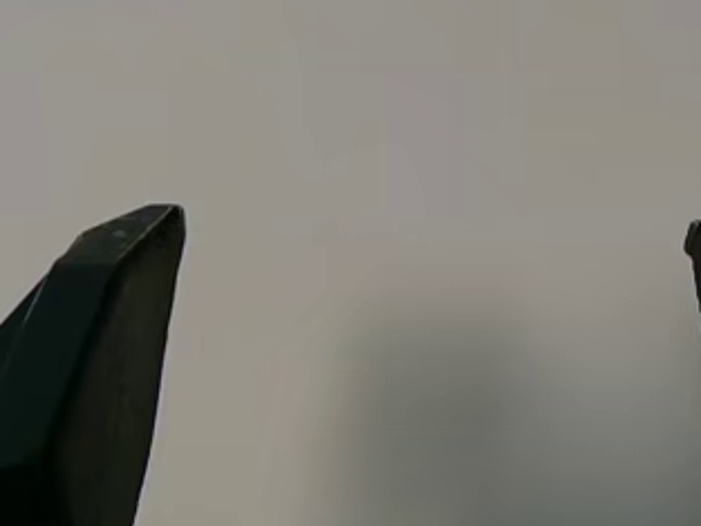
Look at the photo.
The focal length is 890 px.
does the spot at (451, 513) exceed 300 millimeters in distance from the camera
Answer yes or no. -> no
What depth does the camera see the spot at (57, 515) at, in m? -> 0.081 meters
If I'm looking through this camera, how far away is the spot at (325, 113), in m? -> 0.218 meters
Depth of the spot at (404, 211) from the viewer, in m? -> 0.200 meters
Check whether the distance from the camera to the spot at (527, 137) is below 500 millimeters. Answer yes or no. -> yes
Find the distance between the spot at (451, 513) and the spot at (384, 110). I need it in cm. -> 9.6 centimeters
